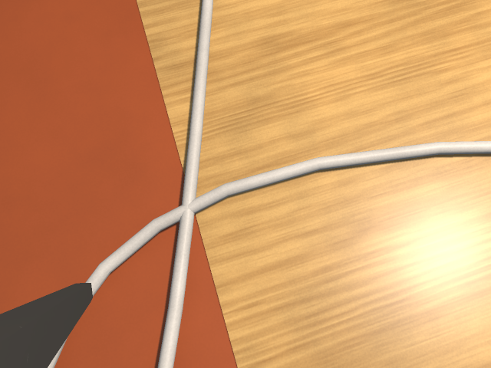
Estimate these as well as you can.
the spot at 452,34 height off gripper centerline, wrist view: 78 mm up
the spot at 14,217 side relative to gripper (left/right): Left
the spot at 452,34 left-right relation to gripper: Right
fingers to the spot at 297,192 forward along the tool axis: 99 mm
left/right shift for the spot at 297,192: 2 mm to the right
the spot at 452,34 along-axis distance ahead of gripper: 155 mm
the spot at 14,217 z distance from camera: 210 mm
